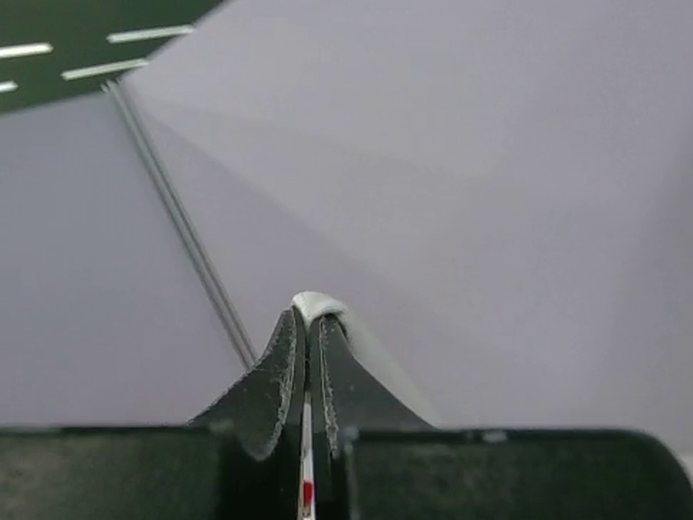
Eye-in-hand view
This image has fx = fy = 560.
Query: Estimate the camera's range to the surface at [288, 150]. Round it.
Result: Around 39 in.
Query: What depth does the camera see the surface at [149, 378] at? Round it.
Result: Its depth is about 42 in.
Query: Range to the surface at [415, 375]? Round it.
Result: About 42 in from the camera.
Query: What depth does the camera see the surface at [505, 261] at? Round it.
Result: It's about 35 in away.
